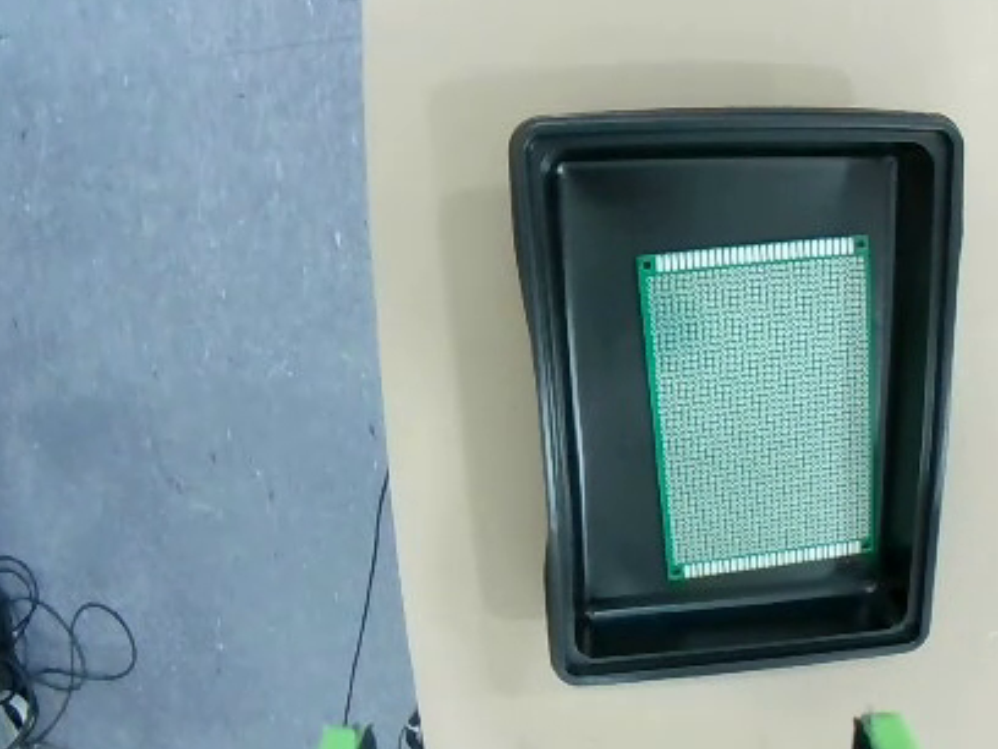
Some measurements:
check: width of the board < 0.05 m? No.
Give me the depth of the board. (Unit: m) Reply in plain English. Roughly 0.304 m from the viewpoint.
